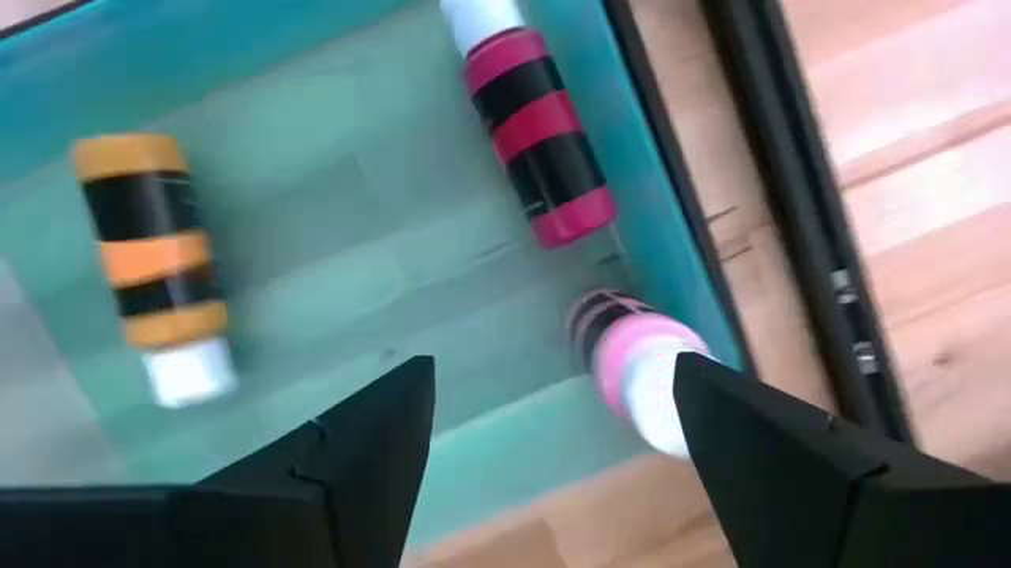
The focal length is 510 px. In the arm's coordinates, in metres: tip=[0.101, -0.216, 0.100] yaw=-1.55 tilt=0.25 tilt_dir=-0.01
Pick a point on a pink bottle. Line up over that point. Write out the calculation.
Pink bottle: at (634, 355)
Where the gripper would land: (539, 298)
Gap right in the image ~ 0.022 m
Gap up in the image ~ -0.004 m
Image right, in the arm's axes = (cos(yaw), sin(yaw)) = (cos(-1.55), sin(-1.55)) = (0.021, -1.000)
Image up, in the arm's axes = (-sin(yaw), cos(yaw)) = (1.000, 0.021)
Move = gap right * image right + gap up * image up = 0.022 * (0.021, -1.000) + (-0.004) * (1.000, 0.021) = (-0.004, -0.022) m
Goal = tip + move = (0.101, -0.216) + (-0.004, -0.022) = (0.097, -0.238) m
Distance to move = sqrt((-0.004)**2 + (-0.022)**2) = 0.022 m
Lined up before the move (within 0.02 m)? 0.022 >= 0.02, so no
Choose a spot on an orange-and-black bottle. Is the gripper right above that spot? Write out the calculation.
Orange-and-black bottle: at (150, 259)
Where the gripper would land: (539, 298)
Gap right in the image ~ -0.140 m
Gap up in the image ~ 0.020 m
Image right, in the arm's axes = (cos(yaw), sin(yaw)) = (cos(-1.55), sin(-1.55)) = (0.021, -1.000)
Image up, in the arm's axes = (-sin(yaw), cos(yaw)) = (1.000, 0.021)
Move = gap right * image right + gap up * image up = -0.140 * (0.021, -1.000) + 0.020 * (1.000, 0.021) = (0.017, 0.140) m
Goal = tip + move = (0.101, -0.216) + (0.017, 0.140) = (0.118, -0.076) m
Distance to move = sqrt(0.017**2 + 0.140**2) = 0.141 m
Lined up (within 0.02 m)? 0.141 >= 0.02, so no
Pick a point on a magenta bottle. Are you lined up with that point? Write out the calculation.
Magenta bottle: at (537, 134)
Where the gripper would land: (539, 298)
Gap right in the image ~ -0.003 m
Gap up in the image ~ 0.063 m
Image right, in the arm's axes = (cos(yaw), sin(yaw)) = (cos(-1.55), sin(-1.55)) = (0.021, -1.000)
Image up, in the arm's axes = (-sin(yaw), cos(yaw)) = (1.000, 0.021)
Move = gap right * image right + gap up * image up = -0.003 * (0.021, -1.000) + 0.063 * (1.000, 0.021) = (0.063, 0.004) m
Goal = tip + move = (0.101, -0.216) + (0.063, 0.004) = (0.164, -0.212) m
Distance to move = sqrt(0.063**2 + 0.004**2) = 0.063 m
Lined up (within 0.02 m)? 0.063 >= 0.02, so no
